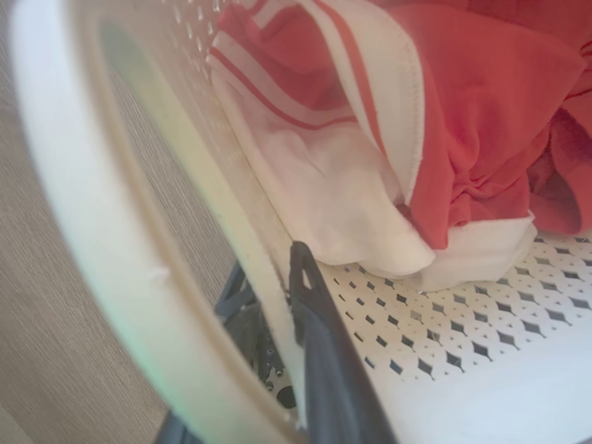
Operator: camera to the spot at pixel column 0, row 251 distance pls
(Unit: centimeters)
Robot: Close to 36.7 cm.
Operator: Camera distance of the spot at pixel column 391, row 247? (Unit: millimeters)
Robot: Around 135 mm.
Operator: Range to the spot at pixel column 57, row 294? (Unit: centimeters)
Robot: Approximately 38.8 cm.
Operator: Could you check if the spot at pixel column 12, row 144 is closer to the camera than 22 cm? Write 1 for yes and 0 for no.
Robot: 0
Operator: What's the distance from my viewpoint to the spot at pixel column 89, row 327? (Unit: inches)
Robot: It's roughly 15.9 in from the lens.
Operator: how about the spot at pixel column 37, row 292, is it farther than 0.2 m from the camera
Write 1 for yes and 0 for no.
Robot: 1
